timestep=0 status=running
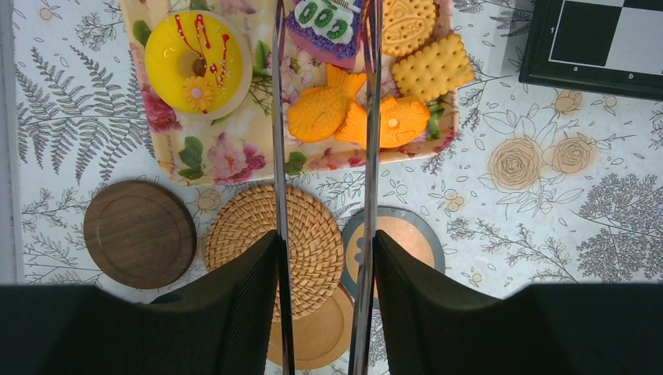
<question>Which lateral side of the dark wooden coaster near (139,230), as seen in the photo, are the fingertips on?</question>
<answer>Right.</answer>
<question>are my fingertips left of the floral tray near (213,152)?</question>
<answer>Nope.</answer>
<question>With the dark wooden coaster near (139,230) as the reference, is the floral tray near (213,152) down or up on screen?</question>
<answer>Up.</answer>
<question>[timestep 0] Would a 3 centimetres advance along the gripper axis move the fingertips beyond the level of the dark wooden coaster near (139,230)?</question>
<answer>Nope.</answer>
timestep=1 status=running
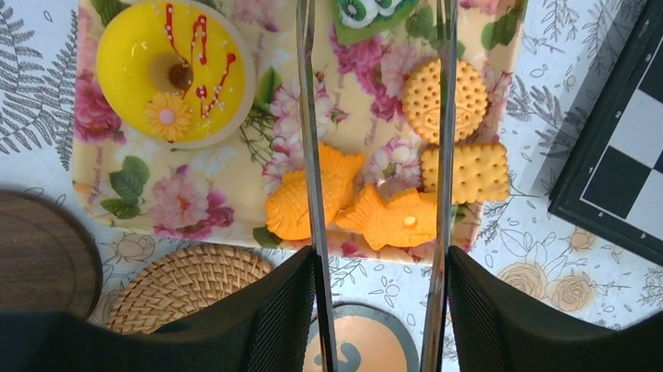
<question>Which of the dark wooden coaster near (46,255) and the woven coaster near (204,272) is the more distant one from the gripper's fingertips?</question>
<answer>The dark wooden coaster.</answer>
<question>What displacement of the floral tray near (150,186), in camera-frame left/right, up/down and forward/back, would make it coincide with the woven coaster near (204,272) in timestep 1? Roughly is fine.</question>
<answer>Right by 3 centimetres, down by 5 centimetres, forward by 1 centimetre.</answer>
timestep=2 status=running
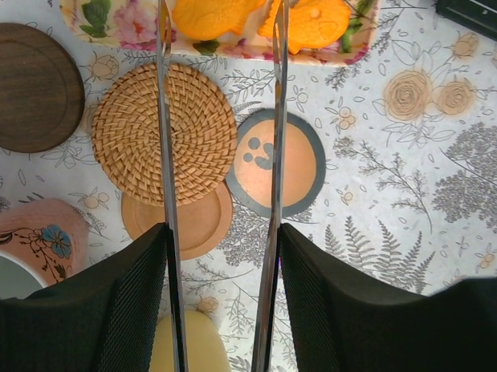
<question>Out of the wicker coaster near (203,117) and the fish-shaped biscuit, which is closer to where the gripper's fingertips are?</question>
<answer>The wicker coaster.</answer>
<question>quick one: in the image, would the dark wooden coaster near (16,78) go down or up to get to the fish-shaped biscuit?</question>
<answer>Up.</answer>
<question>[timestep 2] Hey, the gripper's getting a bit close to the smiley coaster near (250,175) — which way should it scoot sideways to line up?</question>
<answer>Right.</answer>
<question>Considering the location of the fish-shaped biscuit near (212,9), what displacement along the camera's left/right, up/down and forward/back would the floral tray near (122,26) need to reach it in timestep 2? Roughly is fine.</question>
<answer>Right by 6 centimetres, up by 1 centimetre, back by 1 centimetre.</answer>
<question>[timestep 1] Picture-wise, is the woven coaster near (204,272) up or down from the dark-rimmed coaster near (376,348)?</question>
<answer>Up.</answer>
